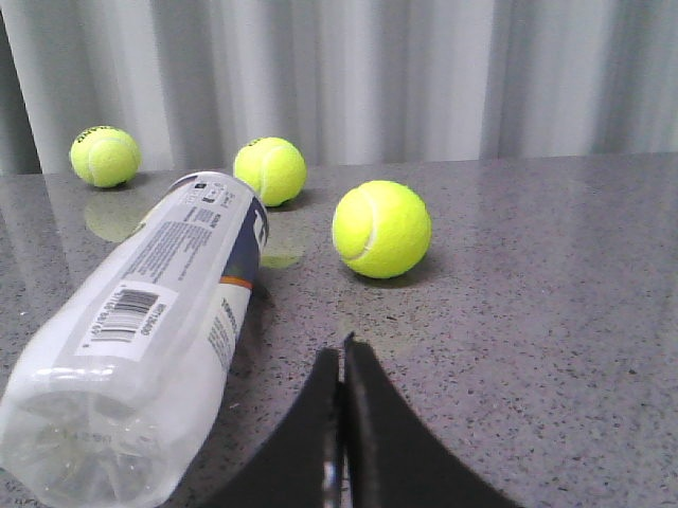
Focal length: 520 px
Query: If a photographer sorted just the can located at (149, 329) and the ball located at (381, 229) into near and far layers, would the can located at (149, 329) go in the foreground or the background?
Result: The foreground.
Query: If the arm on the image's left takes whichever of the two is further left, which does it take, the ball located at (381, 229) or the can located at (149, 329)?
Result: The can.
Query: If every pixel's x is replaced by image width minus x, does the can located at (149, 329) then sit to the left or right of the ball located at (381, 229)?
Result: Right.
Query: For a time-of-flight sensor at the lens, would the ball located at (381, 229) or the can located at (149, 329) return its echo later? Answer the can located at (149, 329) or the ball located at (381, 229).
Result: The ball.
